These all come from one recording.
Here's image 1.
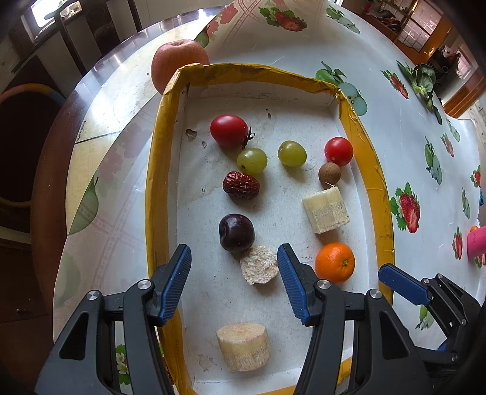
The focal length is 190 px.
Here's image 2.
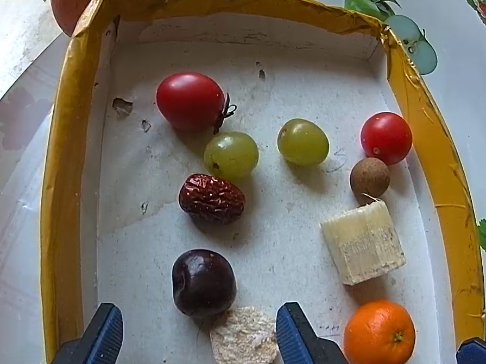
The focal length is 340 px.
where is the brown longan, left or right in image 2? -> right
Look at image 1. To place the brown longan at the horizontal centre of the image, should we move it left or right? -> left
